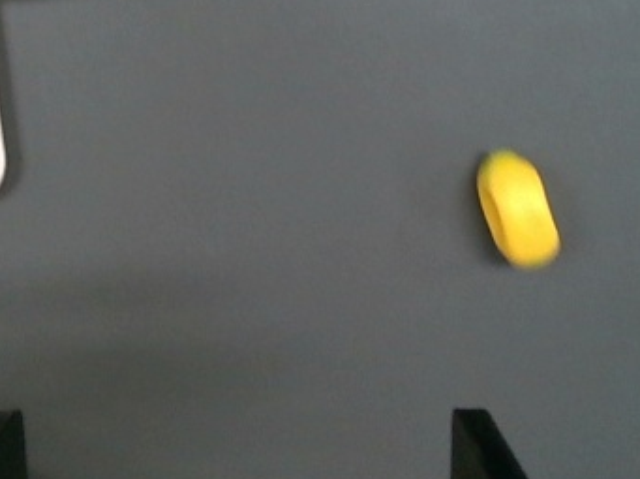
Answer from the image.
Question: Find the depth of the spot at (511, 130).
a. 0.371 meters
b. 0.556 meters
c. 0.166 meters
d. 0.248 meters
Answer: b

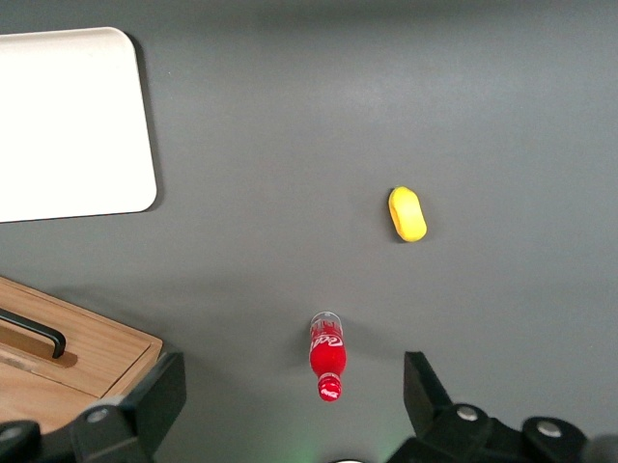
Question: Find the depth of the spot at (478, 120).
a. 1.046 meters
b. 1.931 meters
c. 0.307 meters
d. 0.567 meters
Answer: d

